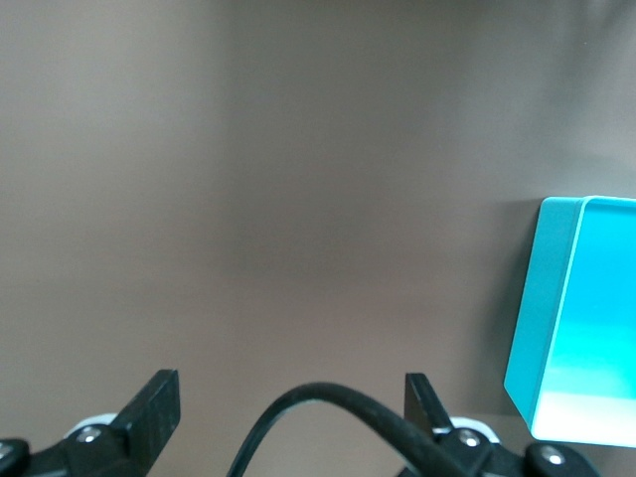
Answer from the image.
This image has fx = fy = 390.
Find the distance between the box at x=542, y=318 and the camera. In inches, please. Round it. 18 inches
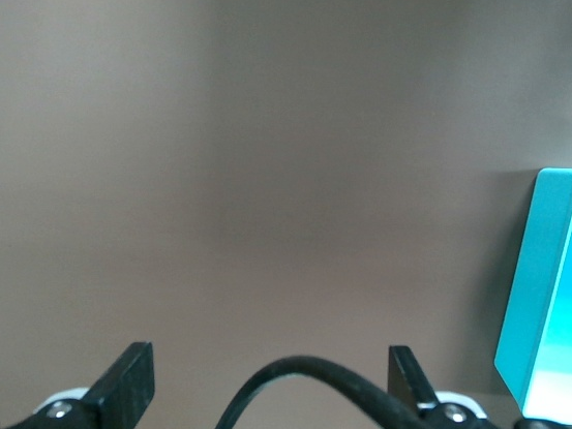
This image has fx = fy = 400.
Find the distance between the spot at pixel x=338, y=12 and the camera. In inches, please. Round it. 17 inches
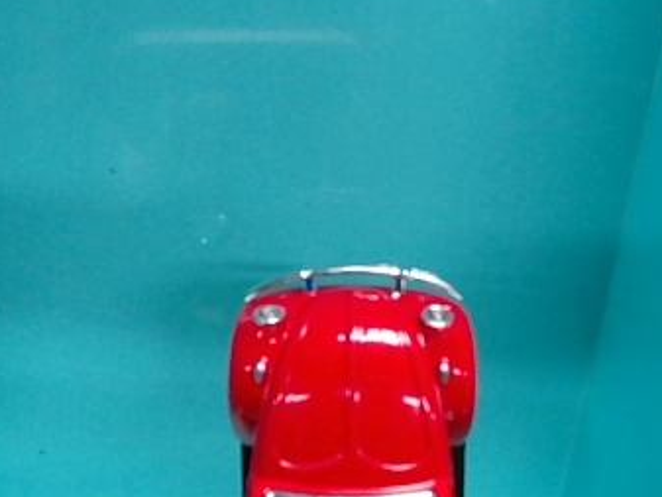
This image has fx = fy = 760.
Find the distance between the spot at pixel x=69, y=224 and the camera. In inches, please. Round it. 8 inches
